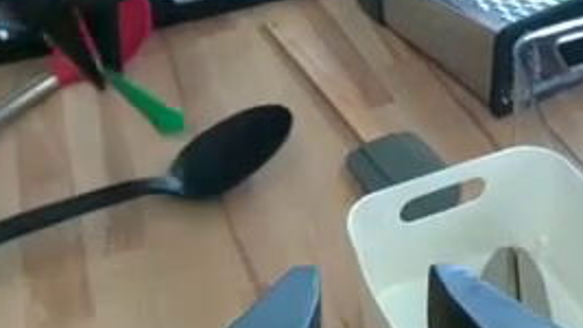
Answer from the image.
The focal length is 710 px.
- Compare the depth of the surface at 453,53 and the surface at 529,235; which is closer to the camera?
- the surface at 529,235
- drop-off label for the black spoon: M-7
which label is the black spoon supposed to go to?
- M-7
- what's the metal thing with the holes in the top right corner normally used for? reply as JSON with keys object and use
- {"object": "grater", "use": "grating or shredding food such as cheese and vegetables"}
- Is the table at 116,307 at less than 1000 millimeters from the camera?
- yes
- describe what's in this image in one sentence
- A wooden surface holds a black spoon, a spatula with a grey head and wooden handle, a white bin, a metal grater and some red and green utensils, with blue-grey gripper fingers at the bottom edge.
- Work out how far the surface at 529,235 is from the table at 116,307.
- about 266 millimeters
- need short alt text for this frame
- Kitchen utensils and a white bin on a wooden worktop, seen from a robot gripper.
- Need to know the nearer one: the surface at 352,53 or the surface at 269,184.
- the surface at 269,184
